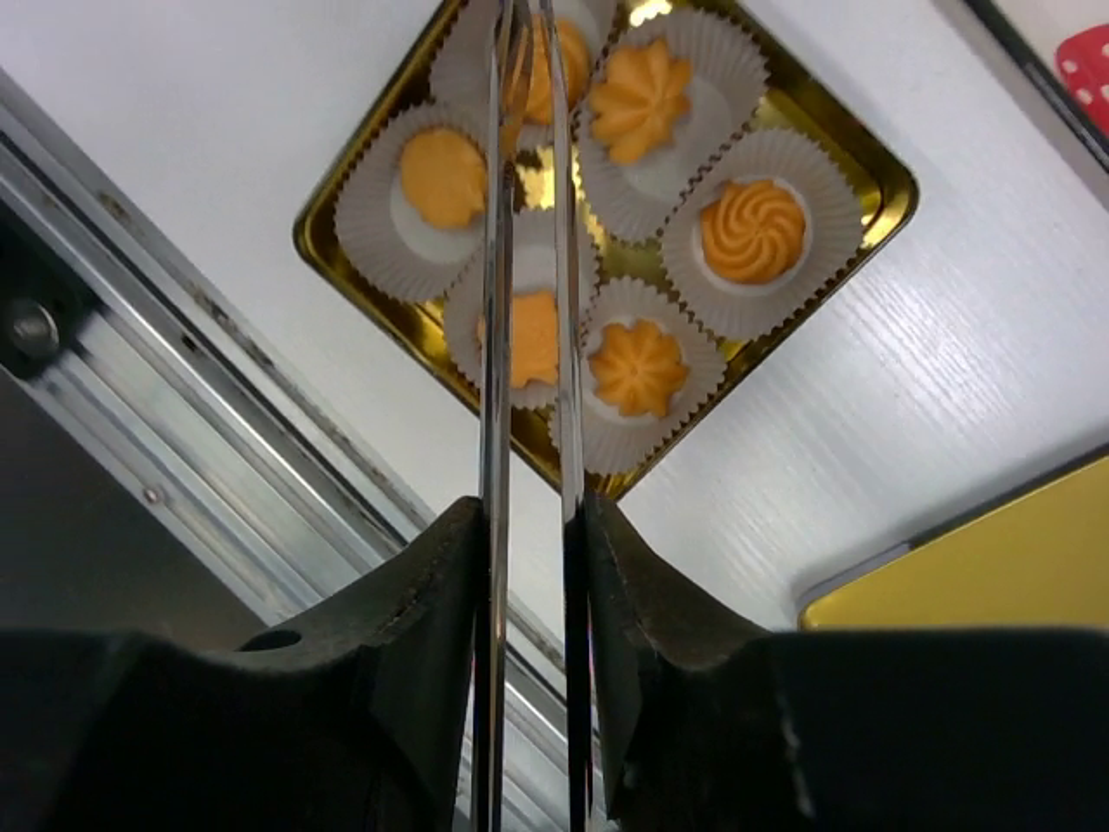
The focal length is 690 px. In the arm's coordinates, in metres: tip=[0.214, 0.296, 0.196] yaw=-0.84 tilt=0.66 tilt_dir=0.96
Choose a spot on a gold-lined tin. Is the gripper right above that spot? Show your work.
Gold-lined tin: pixel (794, 103)
Where the gripper would land: (611, 381)
Gap right in the image ≈ 0.068 m
Gap up in the image ≈ 0.104 m
Image right, in the arm's axes = (cos(yaw), sin(yaw)) = (cos(-0.84), sin(-0.84)) = (0.667, -0.745)
Image up, in the arm's axes = (-sin(yaw), cos(yaw)) = (0.745, 0.667)
Move = gap right · image right + gap up · image up = 0.068 · (0.667, -0.745) + 0.104 · (0.745, 0.667) = (0.123, 0.019) m
Goal = tip + move = (0.214, 0.296) + (0.123, 0.019) = (0.337, 0.315) m
Length of the move = √(0.123² + 0.019²) = 0.124 m
Lined up (within 0.02 m)? 0.124 ≥ 0.02, so no
